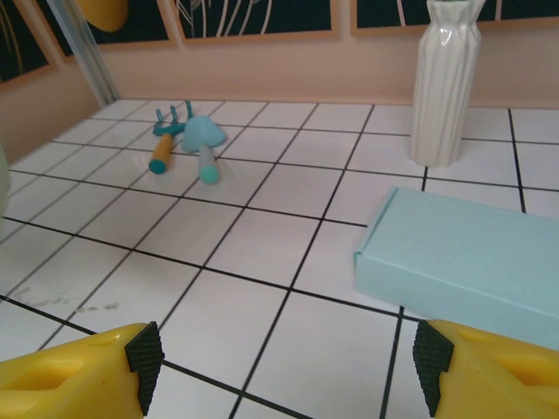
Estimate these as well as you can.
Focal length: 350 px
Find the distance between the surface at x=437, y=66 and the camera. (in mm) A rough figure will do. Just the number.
355
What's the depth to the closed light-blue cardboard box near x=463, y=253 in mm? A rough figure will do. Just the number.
272
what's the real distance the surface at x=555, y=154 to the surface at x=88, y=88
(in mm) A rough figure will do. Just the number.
924
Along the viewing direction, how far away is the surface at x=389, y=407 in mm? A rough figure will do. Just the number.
236
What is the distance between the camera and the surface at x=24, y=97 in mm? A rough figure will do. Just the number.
701
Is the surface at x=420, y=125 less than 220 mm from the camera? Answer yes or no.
no
